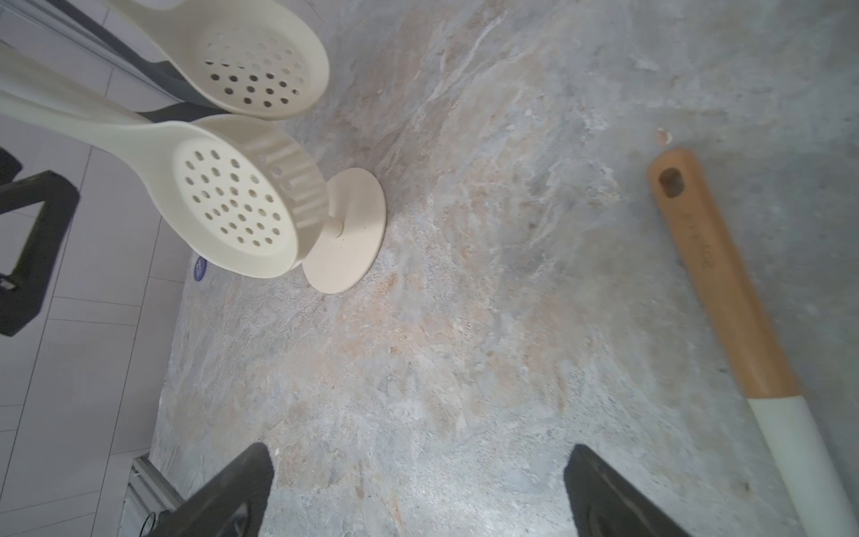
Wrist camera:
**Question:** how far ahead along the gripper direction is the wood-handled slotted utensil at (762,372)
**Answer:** About 0.046 meters, forward only.

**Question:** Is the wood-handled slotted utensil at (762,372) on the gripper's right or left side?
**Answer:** right

